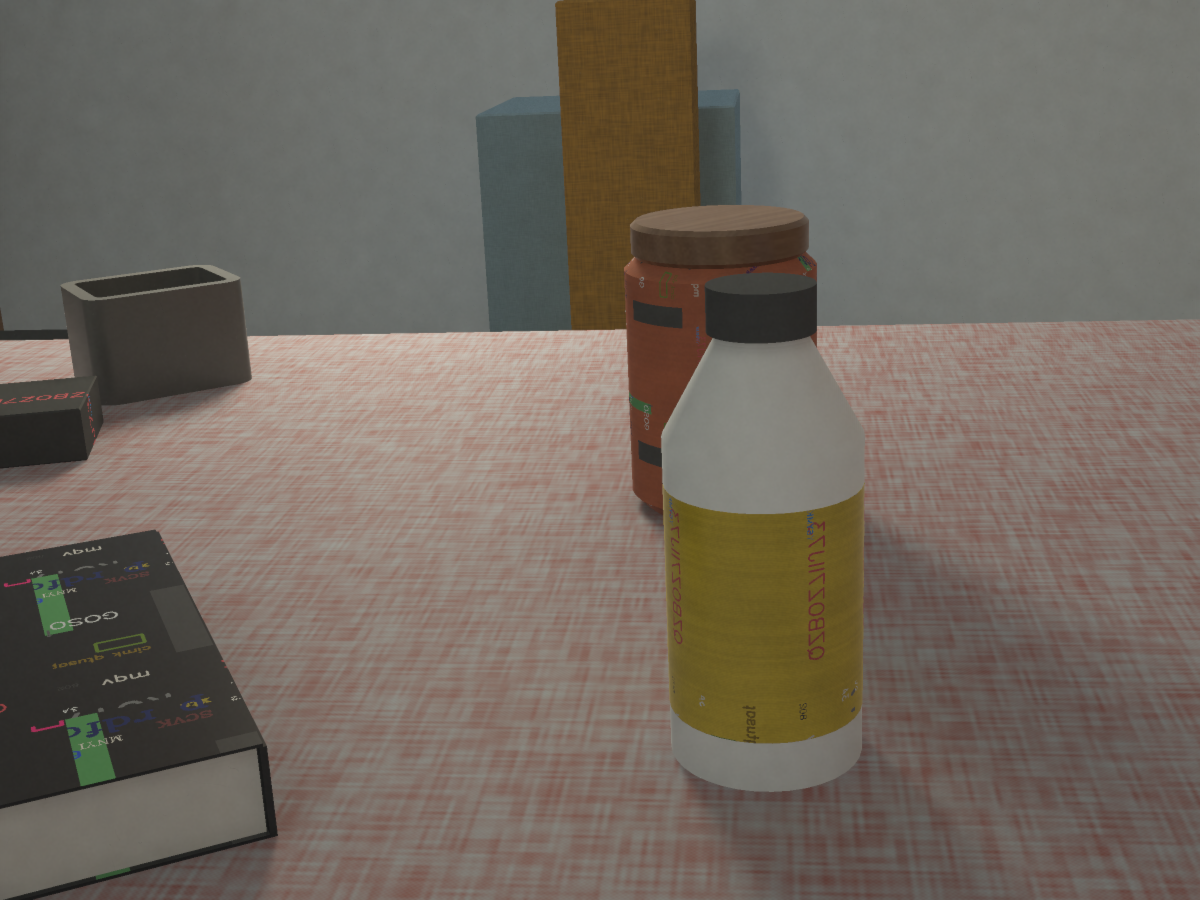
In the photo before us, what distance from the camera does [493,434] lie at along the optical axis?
2.498ft

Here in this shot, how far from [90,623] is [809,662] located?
0.760 ft

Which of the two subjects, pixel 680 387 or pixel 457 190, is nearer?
pixel 680 387

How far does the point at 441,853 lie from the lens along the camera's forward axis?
395 millimetres

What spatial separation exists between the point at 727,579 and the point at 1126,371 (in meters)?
0.500

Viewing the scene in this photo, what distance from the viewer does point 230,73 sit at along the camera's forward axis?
13.550ft

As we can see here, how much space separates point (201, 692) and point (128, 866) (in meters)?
0.054

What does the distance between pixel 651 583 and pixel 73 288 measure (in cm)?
46.7

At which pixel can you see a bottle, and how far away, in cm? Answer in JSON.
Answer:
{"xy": [764, 547], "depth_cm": 39.5}

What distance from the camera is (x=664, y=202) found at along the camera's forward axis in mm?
2719

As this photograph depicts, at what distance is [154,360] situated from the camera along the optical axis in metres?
0.854

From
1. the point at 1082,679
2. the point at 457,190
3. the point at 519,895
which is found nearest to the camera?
the point at 519,895

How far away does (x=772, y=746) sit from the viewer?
0.413 metres

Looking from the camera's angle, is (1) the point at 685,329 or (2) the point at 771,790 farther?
(1) the point at 685,329

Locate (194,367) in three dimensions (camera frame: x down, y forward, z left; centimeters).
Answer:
(-4.8, 86.7, 23.5)

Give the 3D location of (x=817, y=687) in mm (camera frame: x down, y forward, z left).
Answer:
(65, 410, -60)

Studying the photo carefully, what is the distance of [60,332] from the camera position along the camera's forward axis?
2486mm

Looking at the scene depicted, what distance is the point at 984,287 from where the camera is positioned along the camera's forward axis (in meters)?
3.795
